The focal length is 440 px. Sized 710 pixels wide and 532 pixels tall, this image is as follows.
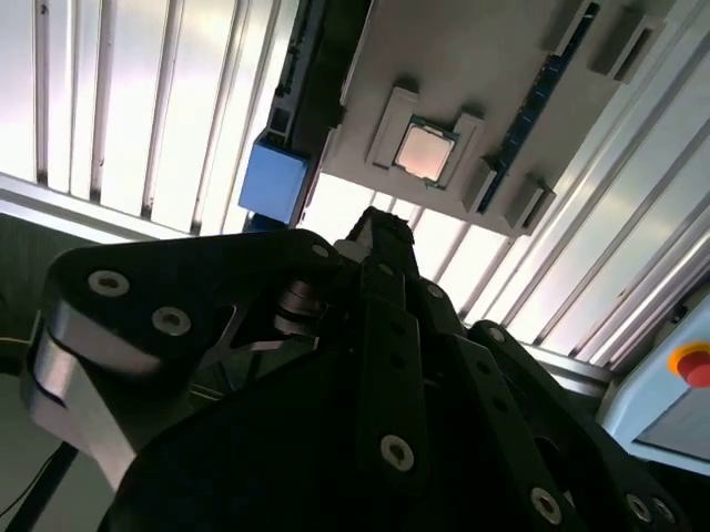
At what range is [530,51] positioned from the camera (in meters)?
0.272

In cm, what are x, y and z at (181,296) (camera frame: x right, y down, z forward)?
(-3.1, 0.6, 7.8)

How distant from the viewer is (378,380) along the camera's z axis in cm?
7.6

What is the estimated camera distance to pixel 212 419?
64 mm

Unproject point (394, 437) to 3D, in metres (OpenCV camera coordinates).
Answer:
(0.006, 0.026, 0.067)

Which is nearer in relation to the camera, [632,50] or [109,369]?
[109,369]

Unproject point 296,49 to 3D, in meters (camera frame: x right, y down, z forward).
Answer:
(-0.018, -0.071, 0.144)

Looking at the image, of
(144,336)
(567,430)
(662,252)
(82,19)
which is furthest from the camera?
(662,252)

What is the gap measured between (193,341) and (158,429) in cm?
1.4

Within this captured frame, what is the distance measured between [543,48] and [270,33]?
0.172 meters

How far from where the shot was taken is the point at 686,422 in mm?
410

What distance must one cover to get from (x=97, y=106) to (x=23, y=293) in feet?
4.694

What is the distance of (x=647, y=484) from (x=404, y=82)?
0.256 m

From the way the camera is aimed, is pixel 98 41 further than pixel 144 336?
Yes

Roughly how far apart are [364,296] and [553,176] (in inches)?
10.54

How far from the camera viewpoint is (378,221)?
155mm

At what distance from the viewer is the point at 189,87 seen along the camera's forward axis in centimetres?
29.9

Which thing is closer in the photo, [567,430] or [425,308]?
[567,430]

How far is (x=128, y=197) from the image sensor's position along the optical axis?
1.131ft

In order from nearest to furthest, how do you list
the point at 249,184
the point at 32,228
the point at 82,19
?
the point at 249,184, the point at 82,19, the point at 32,228

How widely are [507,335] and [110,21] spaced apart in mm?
311

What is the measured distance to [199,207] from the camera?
350 mm

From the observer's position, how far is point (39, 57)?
11.60 inches
